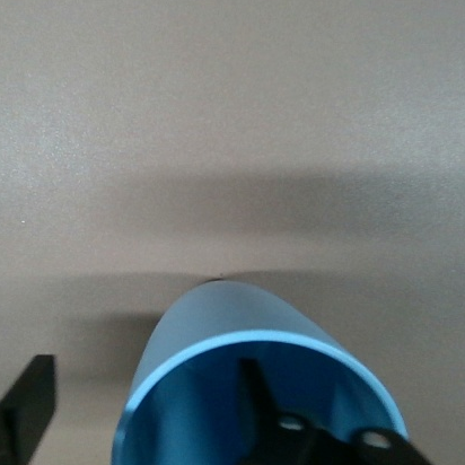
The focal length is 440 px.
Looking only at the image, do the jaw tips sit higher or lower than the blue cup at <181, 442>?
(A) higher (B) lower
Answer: A
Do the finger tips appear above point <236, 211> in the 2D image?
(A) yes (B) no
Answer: B
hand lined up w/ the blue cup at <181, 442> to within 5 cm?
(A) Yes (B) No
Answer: A
